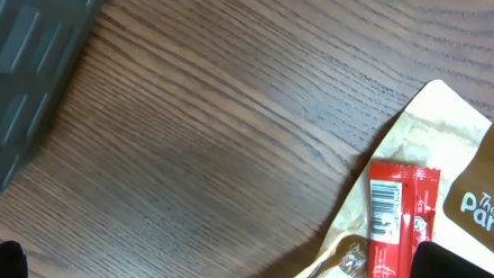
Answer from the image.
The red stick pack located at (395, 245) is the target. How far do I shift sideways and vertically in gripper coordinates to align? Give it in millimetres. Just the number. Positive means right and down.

[98, 66]

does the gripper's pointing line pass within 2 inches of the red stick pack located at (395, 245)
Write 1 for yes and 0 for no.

0

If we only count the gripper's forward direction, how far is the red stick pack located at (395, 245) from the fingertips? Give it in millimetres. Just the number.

77

